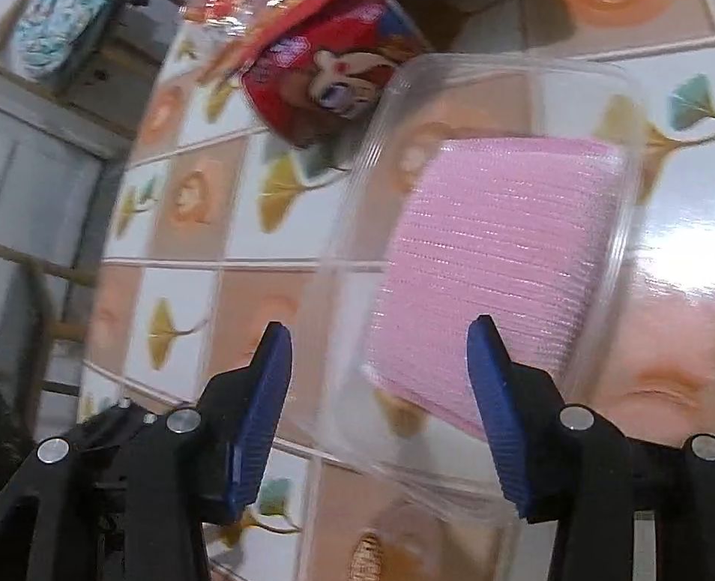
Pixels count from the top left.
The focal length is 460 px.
Q: Please report the distance between the lens and the chair at (x=19, y=339). I need it in inches. Tell me briefly.
A: It's 29.9 inches away.
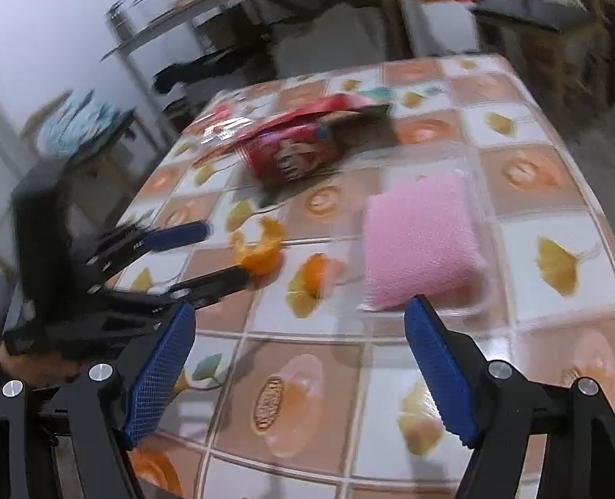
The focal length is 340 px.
Q: Please report the distance between the lens and the pink box at (x=419, y=240). I need it in inches. Tell me briefly.
A: It's 8.5 inches away.
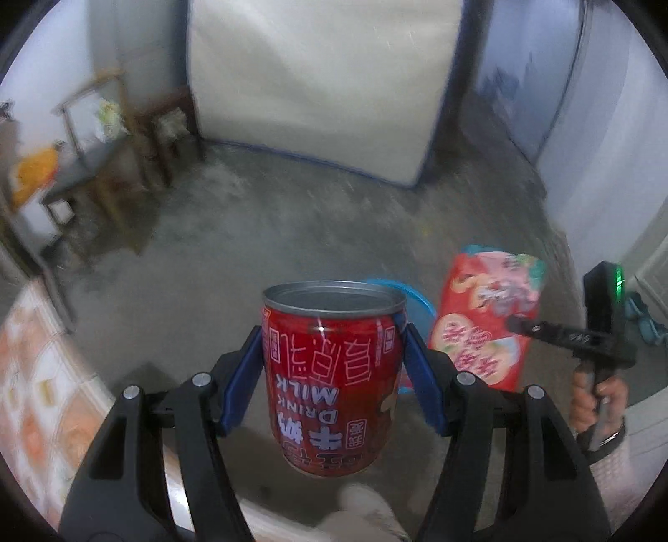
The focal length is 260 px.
Q: Please report the distance between the lens and the large white panel at (x=317, y=83). I need it in inches. Tell me briefly.
A: It's 36.2 inches away.
